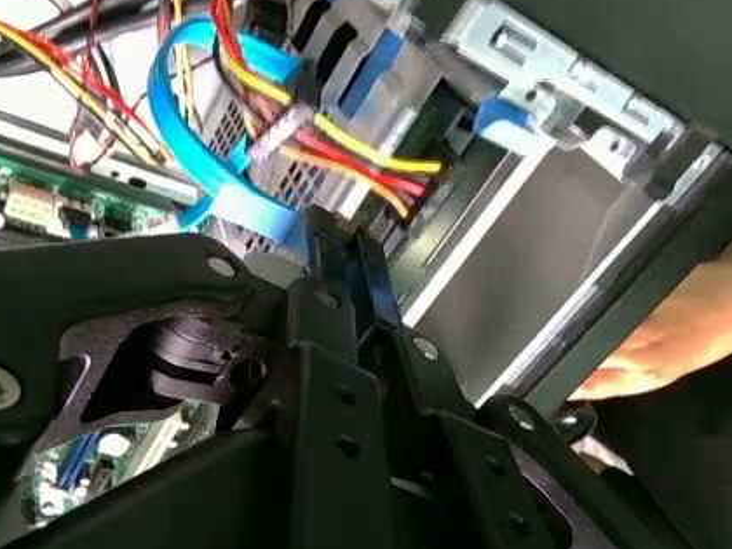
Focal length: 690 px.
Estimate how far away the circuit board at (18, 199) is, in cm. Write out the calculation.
Actual size ≈ 3.1 cm
Edges: (10, 229), (28, 165)
Size in pixels = sqrt((28 - 10)^2 + (229 - 165)^2) = 66 px
Distance = focal length * actual size / size in pixels = 690 * 3.1 / 66 = 32.4 cm
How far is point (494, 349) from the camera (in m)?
0.264
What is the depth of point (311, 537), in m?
0.068
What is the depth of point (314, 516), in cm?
7.1
